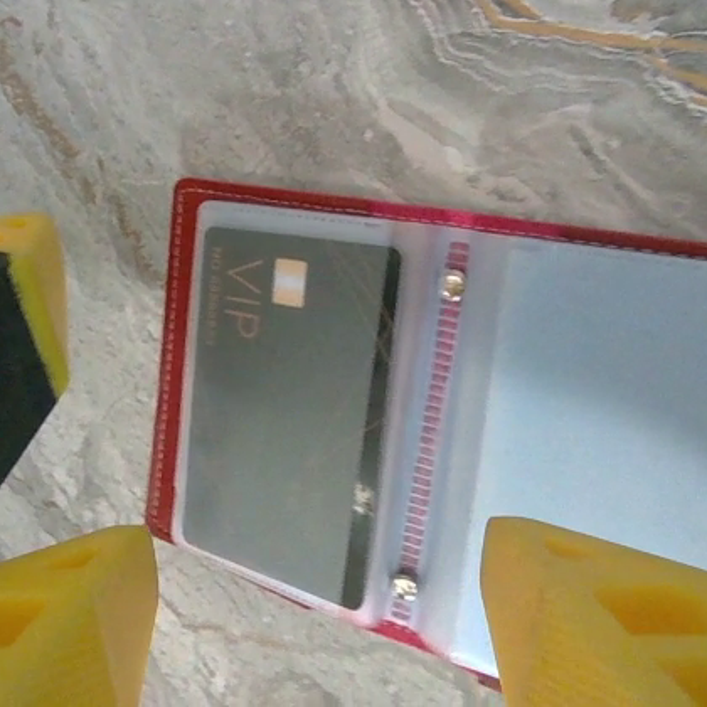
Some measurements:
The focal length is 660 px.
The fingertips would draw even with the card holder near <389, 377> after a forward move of 57 mm.
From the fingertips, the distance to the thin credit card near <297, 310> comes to 71 mm.
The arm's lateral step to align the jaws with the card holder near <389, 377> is 17 mm right.
